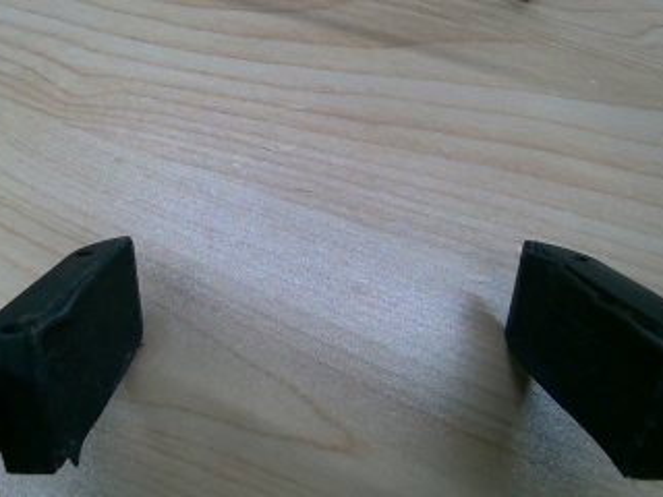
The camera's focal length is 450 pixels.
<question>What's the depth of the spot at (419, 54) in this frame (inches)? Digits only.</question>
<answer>5.7</answer>
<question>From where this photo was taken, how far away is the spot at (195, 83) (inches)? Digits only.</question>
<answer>5.2</answer>
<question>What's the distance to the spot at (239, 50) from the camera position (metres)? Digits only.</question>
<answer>0.139</answer>
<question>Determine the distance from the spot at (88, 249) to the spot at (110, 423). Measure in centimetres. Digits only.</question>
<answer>3.8</answer>
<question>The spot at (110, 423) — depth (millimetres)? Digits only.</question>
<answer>89</answer>
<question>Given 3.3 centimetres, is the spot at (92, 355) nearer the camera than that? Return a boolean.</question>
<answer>False</answer>
